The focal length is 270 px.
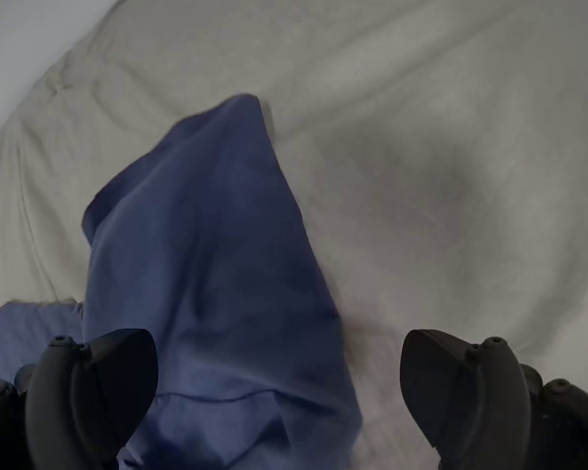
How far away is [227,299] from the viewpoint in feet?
0.557

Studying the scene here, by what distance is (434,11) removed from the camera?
0.465ft

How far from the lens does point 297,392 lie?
0.447 ft

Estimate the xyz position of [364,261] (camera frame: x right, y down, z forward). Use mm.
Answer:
(33, 13, 127)

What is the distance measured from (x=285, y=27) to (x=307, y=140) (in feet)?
0.396

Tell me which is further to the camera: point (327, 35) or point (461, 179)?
point (327, 35)

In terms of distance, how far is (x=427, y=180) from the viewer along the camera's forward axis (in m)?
0.126

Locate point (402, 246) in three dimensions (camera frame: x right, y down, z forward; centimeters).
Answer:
(5.2, 0.6, 12.3)

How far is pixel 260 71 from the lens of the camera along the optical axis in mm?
173

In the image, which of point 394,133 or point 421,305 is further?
point 394,133

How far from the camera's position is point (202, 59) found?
0.200 meters

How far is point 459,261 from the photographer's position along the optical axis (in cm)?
11.4

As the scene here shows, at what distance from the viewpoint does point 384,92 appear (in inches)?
5.59

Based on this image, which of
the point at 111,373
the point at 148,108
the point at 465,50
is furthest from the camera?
the point at 148,108

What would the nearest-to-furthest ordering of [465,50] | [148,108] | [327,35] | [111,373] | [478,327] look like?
1. [111,373]
2. [478,327]
3. [465,50]
4. [327,35]
5. [148,108]

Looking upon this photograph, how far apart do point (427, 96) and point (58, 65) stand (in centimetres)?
86.5

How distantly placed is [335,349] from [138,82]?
29.9cm

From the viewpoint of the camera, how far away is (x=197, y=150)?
5.84 inches

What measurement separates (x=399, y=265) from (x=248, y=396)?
0.367ft

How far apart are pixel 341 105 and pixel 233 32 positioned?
0.146 m

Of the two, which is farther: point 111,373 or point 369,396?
point 369,396

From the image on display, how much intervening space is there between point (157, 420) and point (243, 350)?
3.25 inches

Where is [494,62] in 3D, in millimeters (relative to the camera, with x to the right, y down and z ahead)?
(135, -107, 122)
